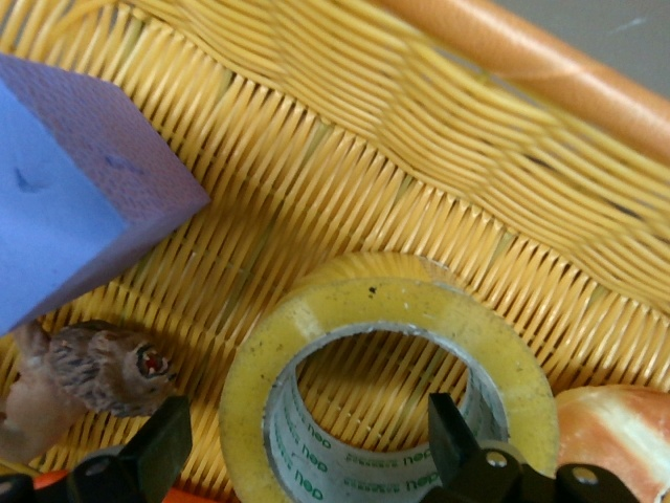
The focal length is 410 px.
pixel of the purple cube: (74, 188)
